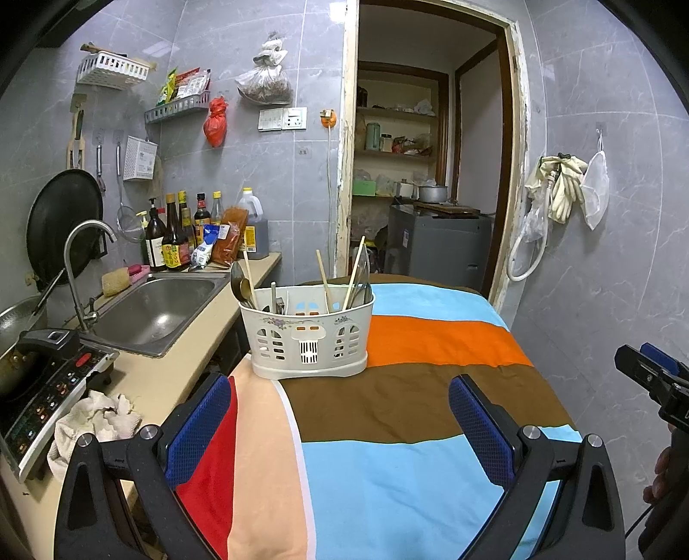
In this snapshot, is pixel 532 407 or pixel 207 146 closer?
pixel 532 407

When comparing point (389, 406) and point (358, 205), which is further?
point (358, 205)

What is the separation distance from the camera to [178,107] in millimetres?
614

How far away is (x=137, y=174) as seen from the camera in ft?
2.06

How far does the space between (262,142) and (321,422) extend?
0.90 metres

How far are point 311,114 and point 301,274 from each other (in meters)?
0.61

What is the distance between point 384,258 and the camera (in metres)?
1.89

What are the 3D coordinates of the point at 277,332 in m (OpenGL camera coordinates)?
(-0.083, -0.043, -0.348)

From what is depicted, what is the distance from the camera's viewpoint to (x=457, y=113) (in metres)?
1.55

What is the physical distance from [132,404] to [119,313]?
1.473 ft

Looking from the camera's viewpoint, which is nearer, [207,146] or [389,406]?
[389,406]

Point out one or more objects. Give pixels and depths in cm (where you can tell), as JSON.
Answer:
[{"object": "induction cooker", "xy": [47, 387]}, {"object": "tap", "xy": [67, 257]}, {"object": "tiled wall", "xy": [603, 280]}, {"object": "sink", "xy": [159, 310], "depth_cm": 74.8}, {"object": "striped cloth", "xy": [409, 430], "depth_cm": 30.2}, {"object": "cream plastic utensil holder", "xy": [308, 340], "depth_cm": 35.7}]

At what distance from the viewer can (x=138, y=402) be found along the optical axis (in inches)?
11.71

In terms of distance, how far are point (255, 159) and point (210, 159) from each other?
0.19 metres

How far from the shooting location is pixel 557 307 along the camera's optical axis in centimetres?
76.7

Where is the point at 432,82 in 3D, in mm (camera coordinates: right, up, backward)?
(784, 1842, -1569)

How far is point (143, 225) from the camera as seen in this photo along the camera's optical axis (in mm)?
741

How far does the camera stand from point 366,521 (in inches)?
7.61
